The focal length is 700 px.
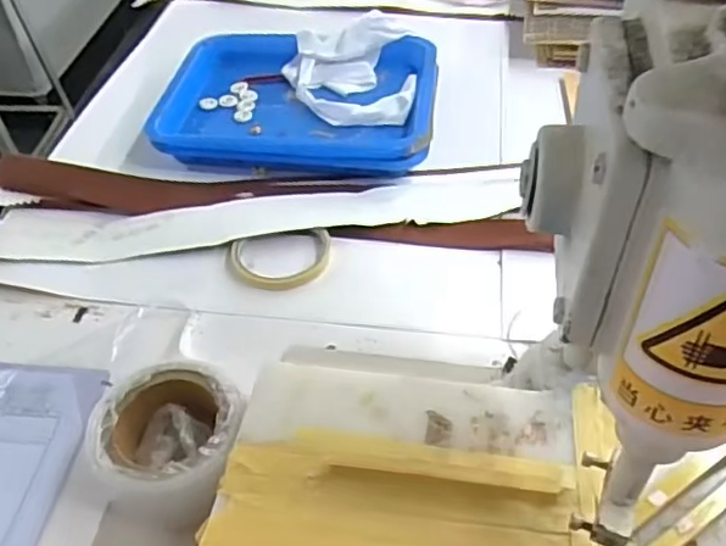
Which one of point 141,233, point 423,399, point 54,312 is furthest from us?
point 141,233

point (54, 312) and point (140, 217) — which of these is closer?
point (54, 312)

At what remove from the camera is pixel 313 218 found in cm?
64.2

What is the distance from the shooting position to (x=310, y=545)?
0.38m

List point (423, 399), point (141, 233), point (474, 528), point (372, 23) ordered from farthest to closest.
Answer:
point (372, 23) → point (141, 233) → point (423, 399) → point (474, 528)

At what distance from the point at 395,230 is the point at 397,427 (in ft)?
0.81

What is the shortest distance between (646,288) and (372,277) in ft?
1.25

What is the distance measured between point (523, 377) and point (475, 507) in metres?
0.12

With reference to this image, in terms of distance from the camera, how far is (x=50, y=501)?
47.1 cm

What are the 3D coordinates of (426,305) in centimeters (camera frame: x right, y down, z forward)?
(5.3, 2.7, 58.4)

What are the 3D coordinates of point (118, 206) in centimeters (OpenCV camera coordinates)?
(-23.1, -6.3, 66.3)

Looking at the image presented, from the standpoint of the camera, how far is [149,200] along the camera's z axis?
2.205ft

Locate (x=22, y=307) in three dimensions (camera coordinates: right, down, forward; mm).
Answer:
(-285, 29, 587)

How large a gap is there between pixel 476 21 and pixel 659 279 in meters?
0.70

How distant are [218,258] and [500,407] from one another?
0.29m

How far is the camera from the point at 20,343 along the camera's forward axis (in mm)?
574

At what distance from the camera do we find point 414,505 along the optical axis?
15.55 inches

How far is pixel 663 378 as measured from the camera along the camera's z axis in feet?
0.81

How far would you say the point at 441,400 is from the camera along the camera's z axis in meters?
0.45

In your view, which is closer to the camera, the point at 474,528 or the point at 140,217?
the point at 474,528

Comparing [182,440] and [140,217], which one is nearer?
[182,440]

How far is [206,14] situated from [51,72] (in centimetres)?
101.6

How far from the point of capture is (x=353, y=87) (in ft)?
2.51
